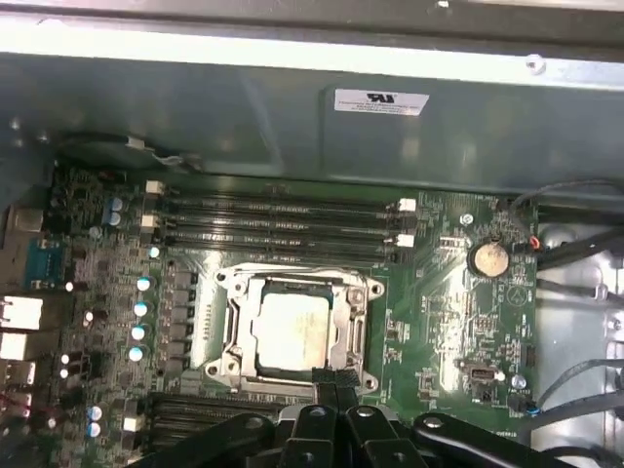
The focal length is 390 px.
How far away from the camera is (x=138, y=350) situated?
0.227m

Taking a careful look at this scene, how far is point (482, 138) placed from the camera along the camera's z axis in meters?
0.155

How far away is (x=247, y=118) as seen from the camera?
158mm

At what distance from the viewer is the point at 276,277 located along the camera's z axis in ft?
0.764

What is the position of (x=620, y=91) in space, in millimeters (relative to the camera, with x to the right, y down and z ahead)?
(74, -35, 91)

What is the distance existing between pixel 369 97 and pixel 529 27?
5.0 centimetres

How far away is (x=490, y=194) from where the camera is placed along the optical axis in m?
0.239

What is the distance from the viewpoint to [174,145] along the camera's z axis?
0.679ft

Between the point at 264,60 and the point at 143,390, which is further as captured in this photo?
the point at 143,390

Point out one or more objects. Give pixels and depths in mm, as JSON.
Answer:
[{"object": "round coin battery", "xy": [487, 257], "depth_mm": 230}, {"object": "green motherboard", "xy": [458, 323], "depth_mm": 233}, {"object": "socket", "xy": [293, 332], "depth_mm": 227}]

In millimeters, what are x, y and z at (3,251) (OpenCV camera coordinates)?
(-172, 7, 213)

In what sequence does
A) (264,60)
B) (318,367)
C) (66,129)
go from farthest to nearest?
1. (318,367)
2. (66,129)
3. (264,60)

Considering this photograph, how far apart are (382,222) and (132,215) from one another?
158 millimetres

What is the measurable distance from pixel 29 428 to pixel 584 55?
307mm

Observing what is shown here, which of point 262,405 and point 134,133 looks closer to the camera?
point 134,133

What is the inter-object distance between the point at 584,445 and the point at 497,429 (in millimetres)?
58

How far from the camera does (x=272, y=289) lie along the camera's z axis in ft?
0.764

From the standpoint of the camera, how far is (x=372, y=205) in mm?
237
